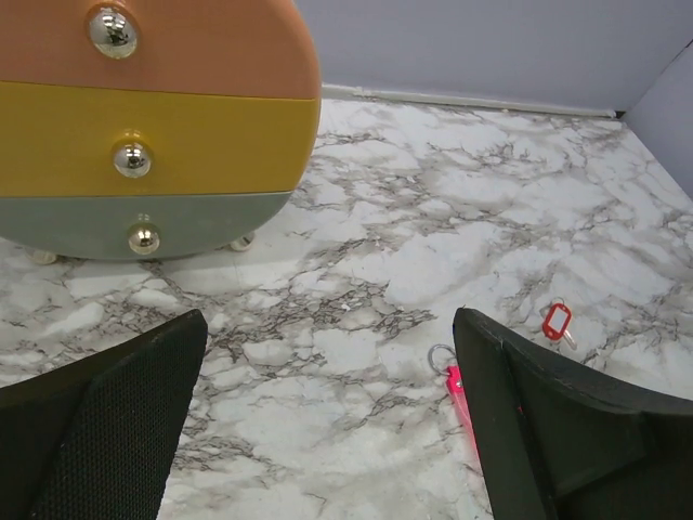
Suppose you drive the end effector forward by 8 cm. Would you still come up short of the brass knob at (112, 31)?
Yes
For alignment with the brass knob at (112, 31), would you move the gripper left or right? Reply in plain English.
Pretty sure it's left.
